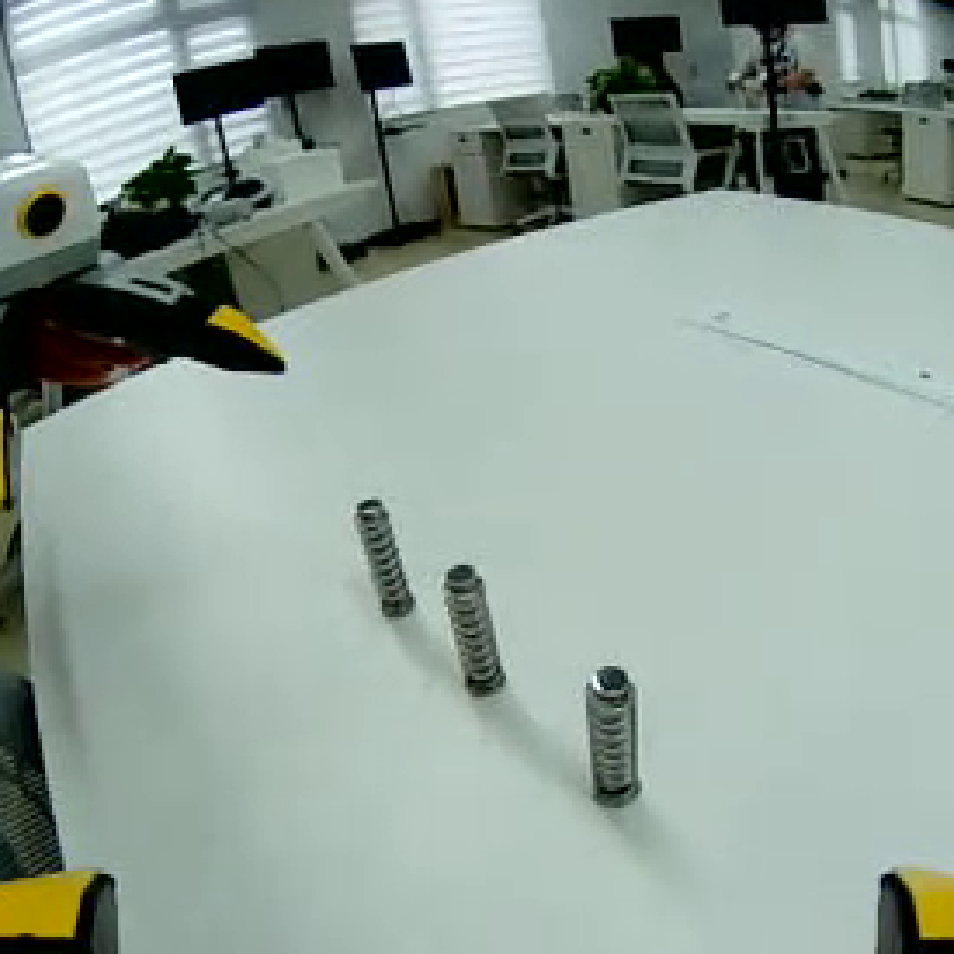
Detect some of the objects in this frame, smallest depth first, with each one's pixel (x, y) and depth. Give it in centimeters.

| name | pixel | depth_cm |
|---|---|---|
| metal spring | [612, 699] | 21.3 |
| metal spring | [466, 605] | 27.0 |
| metal spring | [372, 522] | 31.7 |
| green potted plant | [154, 209] | 203.4 |
| white office desk | [310, 213] | 214.1 |
| gray mesh chair | [660, 150] | 332.2 |
| green potted plant | [626, 74] | 351.4 |
| black computer monitor | [227, 88] | 357.1 |
| black computer monitor | [303, 67] | 377.2 |
| black computer monitor | [379, 67] | 410.7 |
| black computer monitor | [643, 39] | 488.3 |

